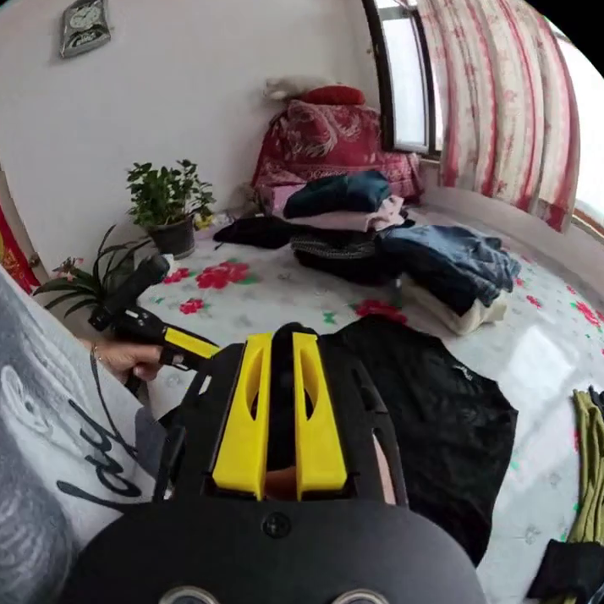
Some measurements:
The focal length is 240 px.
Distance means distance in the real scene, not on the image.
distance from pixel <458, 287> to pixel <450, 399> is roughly 24cm
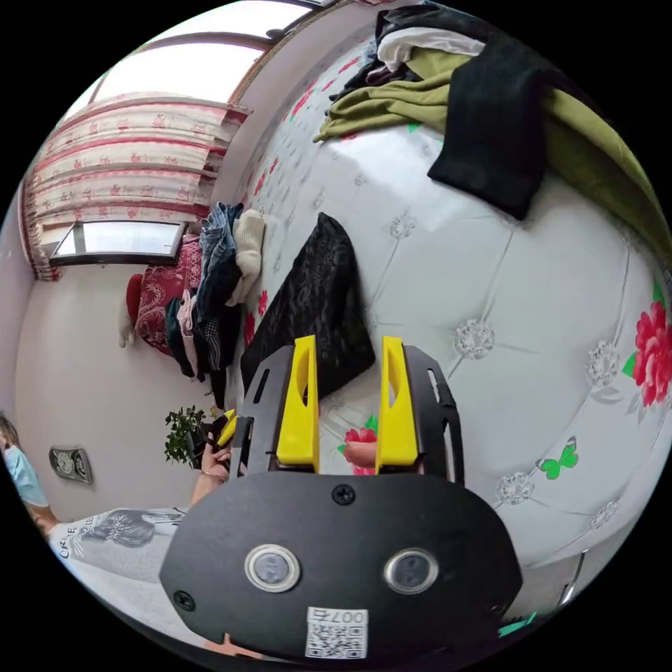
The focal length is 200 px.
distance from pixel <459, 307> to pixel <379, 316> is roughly 8cm
